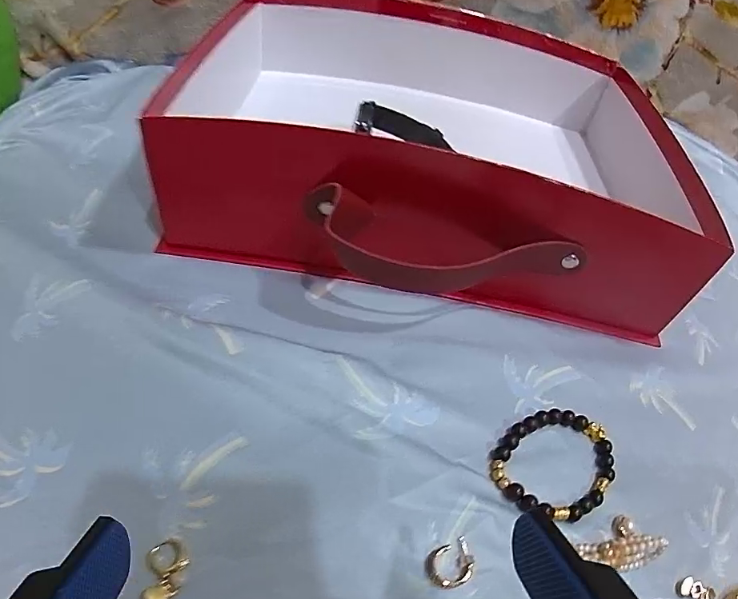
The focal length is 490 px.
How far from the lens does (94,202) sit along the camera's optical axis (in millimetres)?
297

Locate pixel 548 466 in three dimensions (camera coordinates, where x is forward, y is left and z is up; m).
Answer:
(0.211, -0.086, -0.075)

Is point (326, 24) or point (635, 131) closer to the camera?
point (635, 131)

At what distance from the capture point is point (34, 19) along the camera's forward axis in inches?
15.36

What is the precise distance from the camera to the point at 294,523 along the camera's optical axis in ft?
0.566

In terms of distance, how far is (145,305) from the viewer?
233 millimetres

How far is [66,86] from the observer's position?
16.03 inches

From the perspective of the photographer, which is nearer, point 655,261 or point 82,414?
point 82,414

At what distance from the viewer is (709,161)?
47.9 cm

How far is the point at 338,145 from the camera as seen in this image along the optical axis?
0.216 metres

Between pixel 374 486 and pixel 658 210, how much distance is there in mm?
282

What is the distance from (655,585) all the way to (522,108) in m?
0.403

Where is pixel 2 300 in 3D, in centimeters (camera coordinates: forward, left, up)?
(22.3, 20.5, 0.7)

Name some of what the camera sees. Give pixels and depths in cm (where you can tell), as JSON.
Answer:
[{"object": "red box", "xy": [398, 232], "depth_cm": 25.0}, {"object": "black band", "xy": [402, 128]}, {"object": "small hoop", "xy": [450, 565]}, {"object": "black bead bracelet", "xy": [554, 468]}, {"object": "gold earring", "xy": [163, 577], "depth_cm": 14.6}]

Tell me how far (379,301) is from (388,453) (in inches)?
3.60

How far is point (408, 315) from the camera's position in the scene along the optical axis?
263 mm

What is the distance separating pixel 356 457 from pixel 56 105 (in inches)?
16.83

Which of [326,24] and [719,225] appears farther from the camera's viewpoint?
[326,24]
